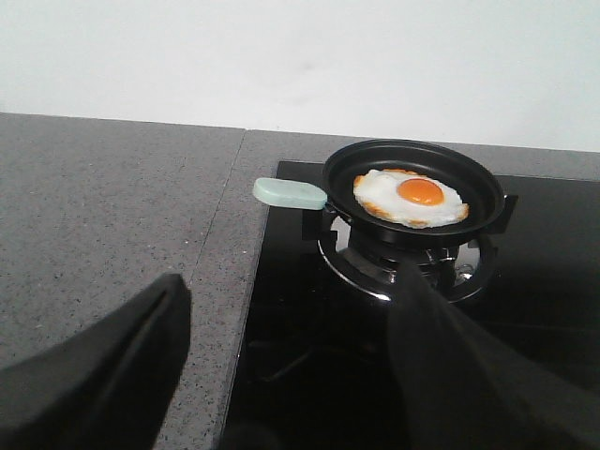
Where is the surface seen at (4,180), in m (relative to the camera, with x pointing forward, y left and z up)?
(0.569, 0.364, 0.029)

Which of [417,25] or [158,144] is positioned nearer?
[417,25]

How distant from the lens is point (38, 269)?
0.442m

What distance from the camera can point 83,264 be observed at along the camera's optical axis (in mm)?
449

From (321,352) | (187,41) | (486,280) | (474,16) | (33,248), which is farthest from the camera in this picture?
(187,41)

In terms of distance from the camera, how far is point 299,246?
0.480 metres

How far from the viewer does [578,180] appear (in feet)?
2.038

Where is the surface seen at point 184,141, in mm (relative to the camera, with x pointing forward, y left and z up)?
(675, 171, 93)

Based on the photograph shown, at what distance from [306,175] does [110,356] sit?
0.528 meters

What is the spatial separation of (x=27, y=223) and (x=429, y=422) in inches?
20.32

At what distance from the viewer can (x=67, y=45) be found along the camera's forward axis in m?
0.659

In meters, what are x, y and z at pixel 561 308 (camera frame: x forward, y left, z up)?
(0.416, -0.234, -0.094)

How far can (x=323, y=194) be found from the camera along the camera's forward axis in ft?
1.243

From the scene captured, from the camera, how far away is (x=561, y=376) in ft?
1.175

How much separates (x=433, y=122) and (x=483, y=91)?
0.259 ft

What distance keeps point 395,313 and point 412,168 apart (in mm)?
383

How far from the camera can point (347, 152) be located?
0.477 metres

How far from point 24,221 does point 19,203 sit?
41 millimetres

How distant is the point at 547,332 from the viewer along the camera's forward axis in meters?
0.393

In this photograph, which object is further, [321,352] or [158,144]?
[158,144]

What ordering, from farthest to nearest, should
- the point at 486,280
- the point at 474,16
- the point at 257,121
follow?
the point at 257,121
the point at 474,16
the point at 486,280

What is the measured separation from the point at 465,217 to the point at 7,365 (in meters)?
0.391

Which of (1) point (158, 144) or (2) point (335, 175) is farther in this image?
(1) point (158, 144)
